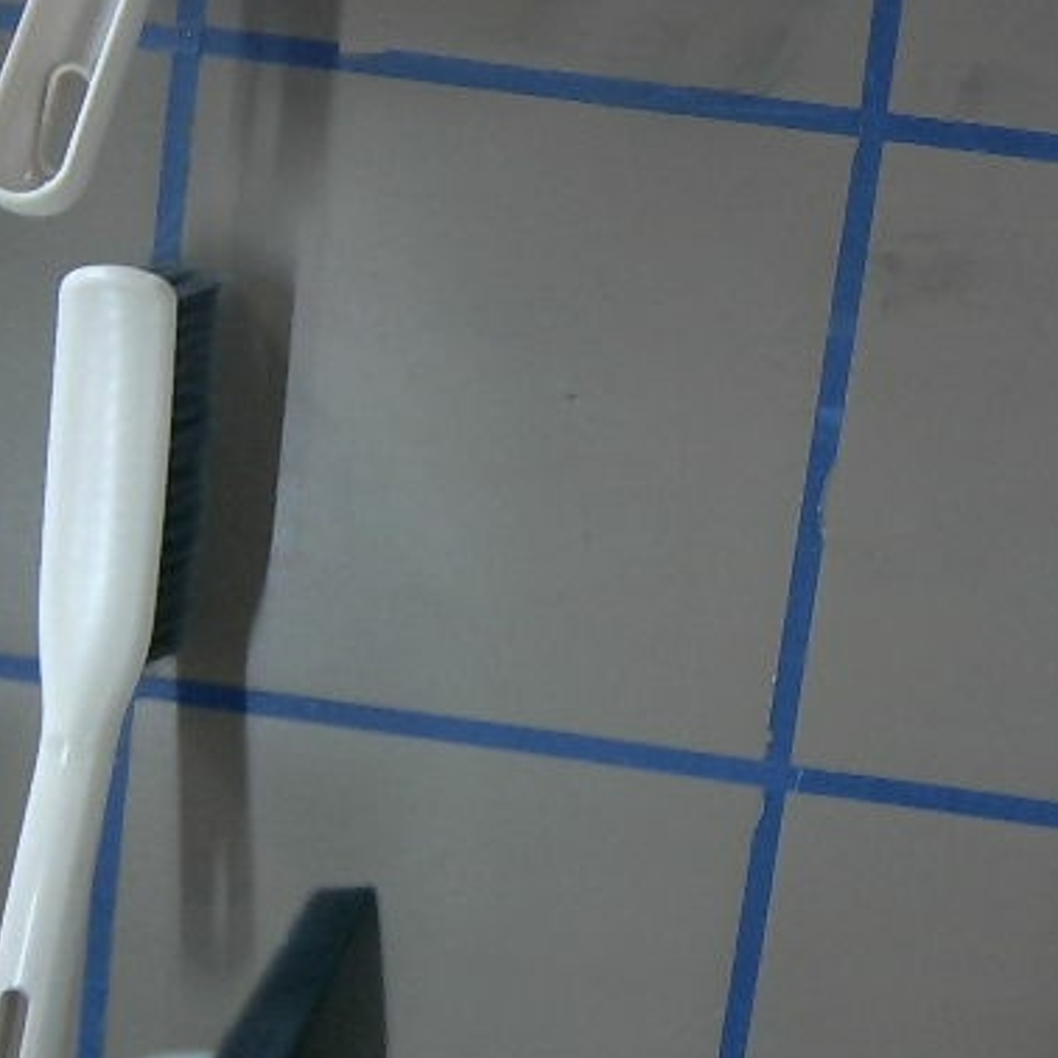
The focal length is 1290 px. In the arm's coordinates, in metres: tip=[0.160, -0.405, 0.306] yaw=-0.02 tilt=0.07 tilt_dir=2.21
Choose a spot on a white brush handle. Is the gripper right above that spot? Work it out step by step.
White brush handle: pixel (118, 312)
Where the gripper would land: (747, 564)
Offset right in the picture ≈ -0.204 m
Offset up in the picture ≈ 0.092 m
Picture right, in the arm's axes = (cos(yaw), sin(yaw)) = (cos(-0.02), sin(-0.02)) = (1.000, -0.020)
Picture up, in the arm's axes = (-sin(yaw), cos(yaw)) = (0.020, 1.000)
Move = offset right · picture right + offset up · picture up = -0.204 · (1.000, -0.020) + 0.092 · (0.020, 1.000) = (-0.202, 0.096) m
New position = tip + move = (0.160, -0.405) + (-0.202, 0.096) = (-0.042, -0.309) m
Distance to move = √((-0.202)² + 0.096²) = 0.224 m
Lined up (within 0.02 m)? 0.224 ≥ 0.02, so no
